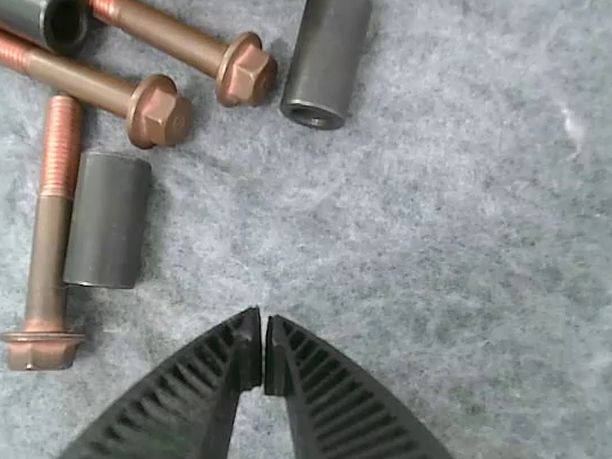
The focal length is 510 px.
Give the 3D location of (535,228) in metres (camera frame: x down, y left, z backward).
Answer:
(0.000, -0.064, -0.147)

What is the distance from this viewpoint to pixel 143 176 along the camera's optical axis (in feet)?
0.49

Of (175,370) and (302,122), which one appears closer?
(175,370)

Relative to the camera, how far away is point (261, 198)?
0.15m

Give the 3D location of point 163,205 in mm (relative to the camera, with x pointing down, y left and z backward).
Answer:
(-7, 43, -154)

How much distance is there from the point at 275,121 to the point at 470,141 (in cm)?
5.7

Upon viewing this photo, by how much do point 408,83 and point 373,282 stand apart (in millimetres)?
60

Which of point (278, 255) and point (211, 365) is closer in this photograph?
point (211, 365)

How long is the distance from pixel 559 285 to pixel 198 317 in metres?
0.10

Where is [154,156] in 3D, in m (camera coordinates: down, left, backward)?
(-0.022, 0.046, -0.157)

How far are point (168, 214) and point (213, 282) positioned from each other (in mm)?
25

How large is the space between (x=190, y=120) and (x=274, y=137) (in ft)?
0.09

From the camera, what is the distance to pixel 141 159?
0.482 feet

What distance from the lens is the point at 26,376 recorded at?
0.493 ft

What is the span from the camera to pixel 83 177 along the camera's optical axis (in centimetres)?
14.3

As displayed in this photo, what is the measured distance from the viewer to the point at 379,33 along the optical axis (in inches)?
6.16

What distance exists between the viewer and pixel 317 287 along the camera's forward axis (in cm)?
14.9

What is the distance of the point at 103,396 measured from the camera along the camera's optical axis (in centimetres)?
14.8

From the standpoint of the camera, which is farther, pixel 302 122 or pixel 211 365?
pixel 302 122

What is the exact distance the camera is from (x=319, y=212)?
151 millimetres

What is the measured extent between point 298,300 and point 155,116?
6.6 cm
